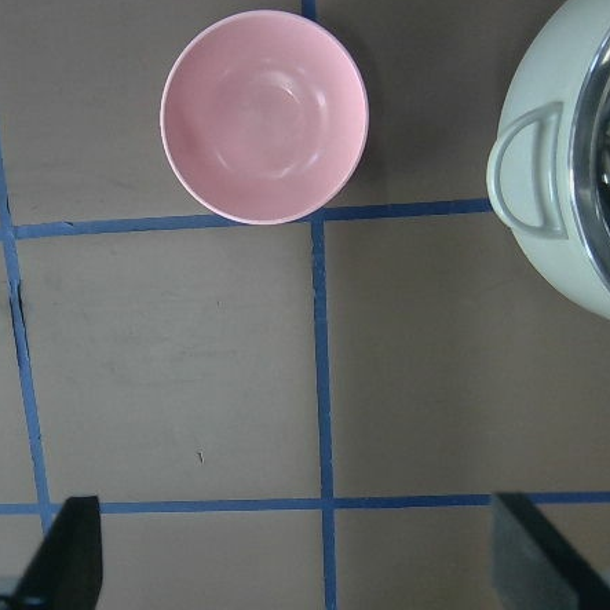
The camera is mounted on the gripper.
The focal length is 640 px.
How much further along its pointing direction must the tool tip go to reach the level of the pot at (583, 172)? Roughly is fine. 18 cm
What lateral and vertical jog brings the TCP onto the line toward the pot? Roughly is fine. 17 cm right, then 10 cm up
